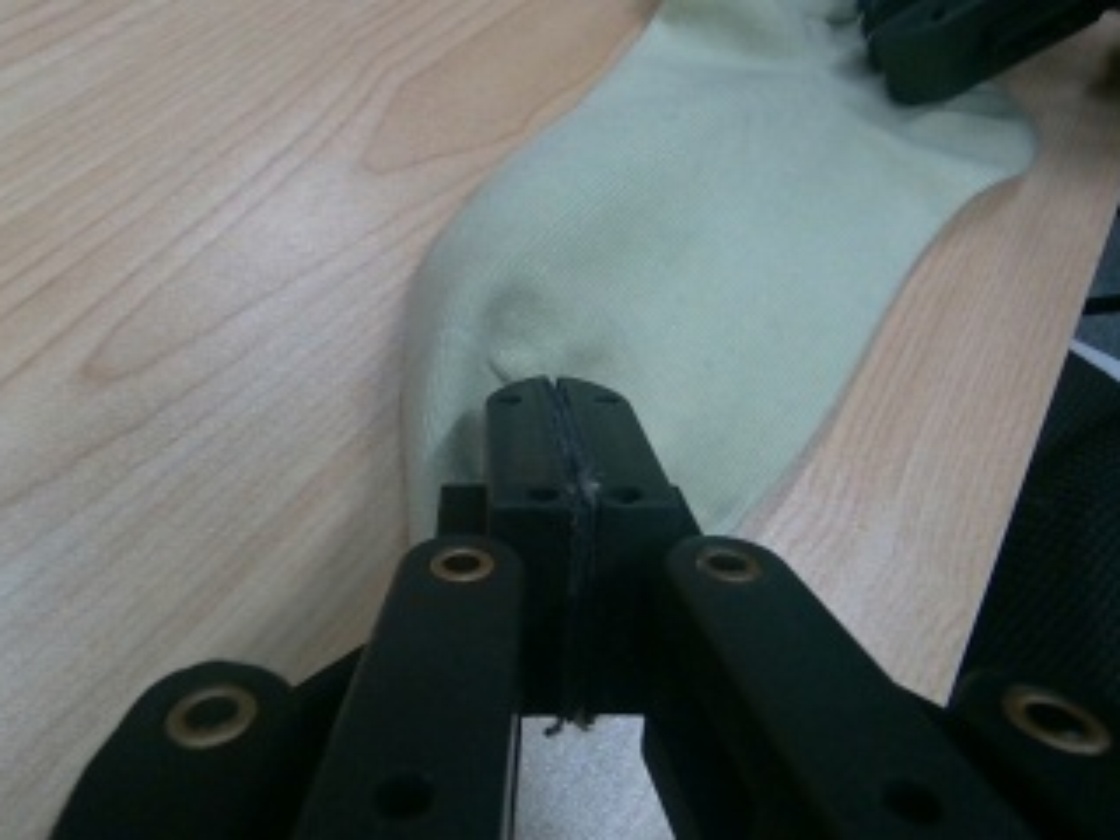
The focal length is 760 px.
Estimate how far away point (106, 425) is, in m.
0.103
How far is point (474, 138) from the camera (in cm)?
14.4
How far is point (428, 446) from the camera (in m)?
0.101
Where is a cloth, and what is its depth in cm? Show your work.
Position in the image: (673, 260)
Endpoints: (512, 161), (829, 410)
Apparent size = sqrt((829 - 512)^2 + (410 - 161)^2) = 403 px
Physical size ≈ 7.0 cm
Distance from the camera = focal length * physical size / apparent size = 760 * 7.0 / 403 = 13.2 cm
